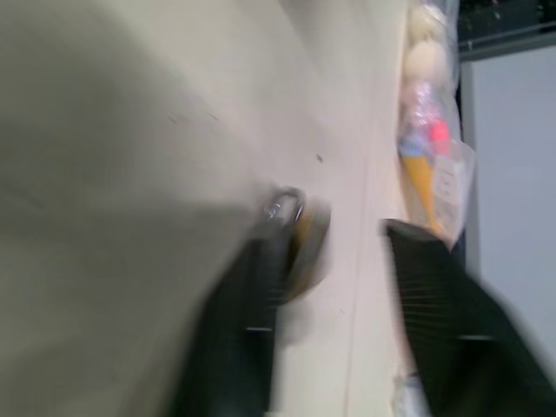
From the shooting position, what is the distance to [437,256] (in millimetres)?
79

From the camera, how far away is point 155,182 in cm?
8.3

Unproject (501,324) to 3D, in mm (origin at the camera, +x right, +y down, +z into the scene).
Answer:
(44, 22, 65)

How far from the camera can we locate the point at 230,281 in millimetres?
70

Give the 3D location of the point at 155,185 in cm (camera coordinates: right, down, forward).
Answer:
(-2.9, -0.6, 8.3)

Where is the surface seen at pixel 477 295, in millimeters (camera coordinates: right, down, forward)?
(42, 18, 70)

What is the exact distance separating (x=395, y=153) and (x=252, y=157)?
24.4 cm

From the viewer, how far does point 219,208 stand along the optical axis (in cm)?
10.0

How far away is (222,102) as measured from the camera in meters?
0.10

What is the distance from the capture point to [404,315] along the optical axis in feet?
0.27

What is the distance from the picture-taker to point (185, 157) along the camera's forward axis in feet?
0.30

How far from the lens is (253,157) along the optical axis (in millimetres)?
116

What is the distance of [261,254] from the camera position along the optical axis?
0.248ft
